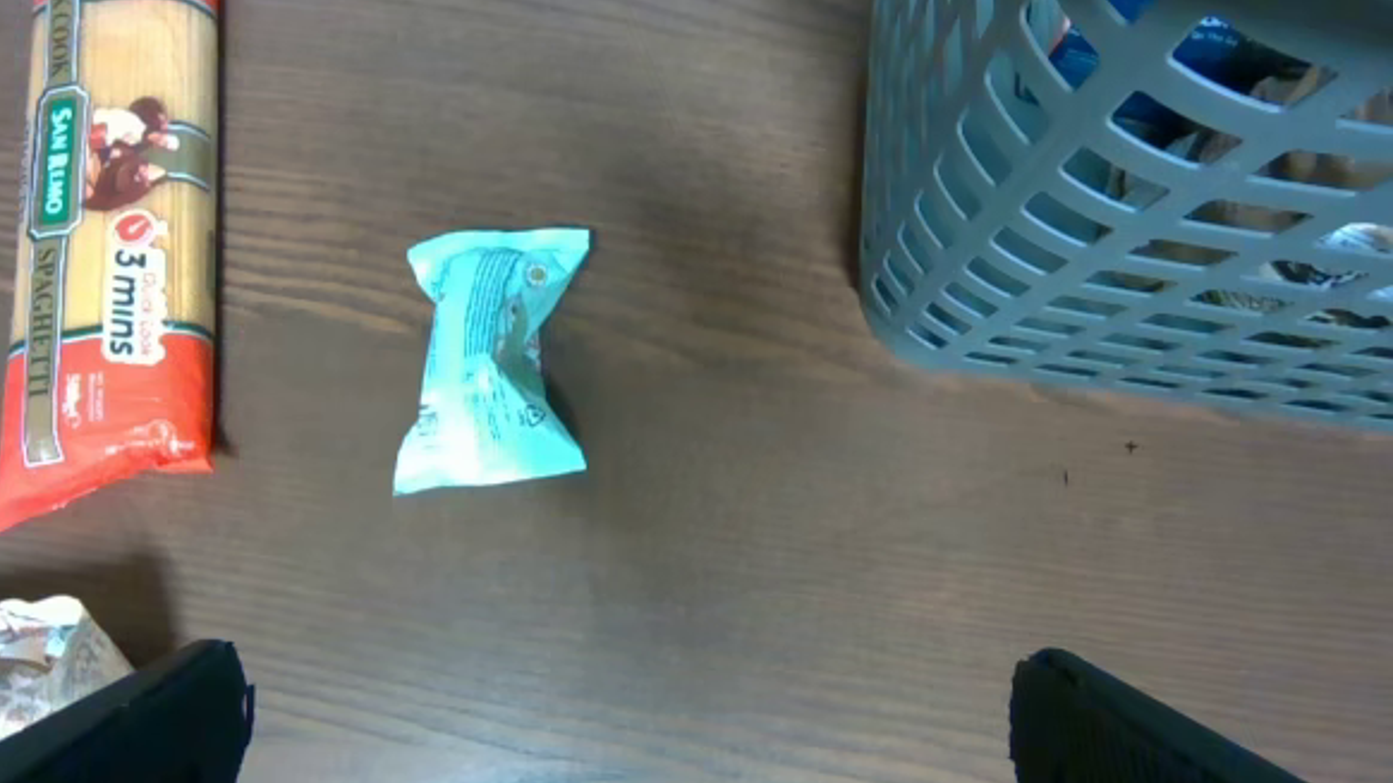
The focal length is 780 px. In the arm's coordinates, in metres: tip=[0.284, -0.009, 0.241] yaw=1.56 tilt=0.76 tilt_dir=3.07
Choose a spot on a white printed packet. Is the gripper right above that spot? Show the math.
White printed packet: pixel (1, 662)
Spot straight below the gripper: (592, 662)
Gap right in the image ≈ -0.222 m
Gap up in the image ≈ -0.002 m
Image right, in the arm's axes = (cos(yaw), sin(yaw)) = (cos(1.56), sin(1.56)) = (0.011, 1.000)
Image up, in the arm's axes = (-sin(yaw), cos(yaw)) = (-1.000, 0.011)
Move = gap right * image right + gap up * image up = -0.222 * (0.011, 1.000) + (-0.002) * (-1.000, 0.011) = (0.000, -0.222) m
Target = tip + move = (0.284, -0.009) + (0.000, -0.222) = (0.284, -0.231) m
Distance to move = sqrt(0.000^2 + (-0.222)^2) = 0.222 m
Lined up (within 0.02 m)? 0.222 >= 0.02, so no
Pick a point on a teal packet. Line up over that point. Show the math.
Teal packet: pixel (487, 439)
Spot straight below the gripper: (592, 662)
Gap right in the image ≈ -0.046 m
Gap up in the image ≈ 0.088 m
Image right, in the arm's axes = (cos(yaw), sin(yaw)) = (cos(1.56), sin(1.56)) = (0.011, 1.000)
Image up, in the arm's axes = (-sin(yaw), cos(yaw)) = (-1.000, 0.011)
Move = gap right * image right + gap up * image up = -0.046 * (0.011, 1.000) + 0.088 * (-1.000, 0.011) = (-0.089, -0.045) m
Target = tip + move = (0.284, -0.009) + (-0.089, -0.045) = (0.195, -0.054) m
Distance to move = sqrt((-0.089)^2 + (-0.045)^2) = 0.100 m
Already lined up (within 0.02 m)? 0.100 >= 0.02, so no
